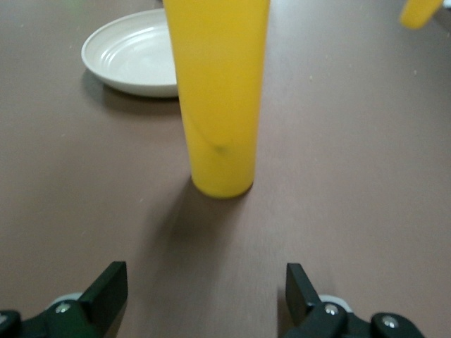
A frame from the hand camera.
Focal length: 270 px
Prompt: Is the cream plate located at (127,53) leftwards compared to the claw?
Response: yep

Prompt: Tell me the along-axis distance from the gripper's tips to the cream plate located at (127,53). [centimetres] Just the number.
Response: 18.5

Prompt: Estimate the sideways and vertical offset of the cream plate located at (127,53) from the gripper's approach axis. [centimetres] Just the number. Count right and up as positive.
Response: [-10.7, 18.0]

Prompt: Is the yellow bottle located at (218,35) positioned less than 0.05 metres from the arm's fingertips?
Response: nope

